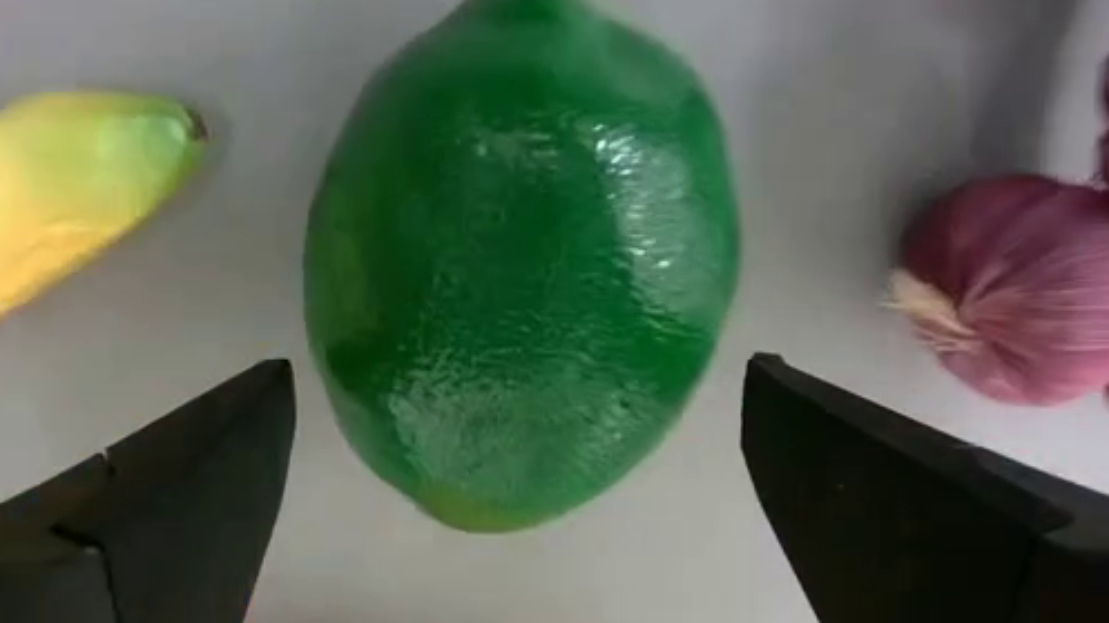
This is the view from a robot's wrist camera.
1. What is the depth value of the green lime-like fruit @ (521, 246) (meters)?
0.091 m
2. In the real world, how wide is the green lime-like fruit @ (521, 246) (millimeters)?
63 mm
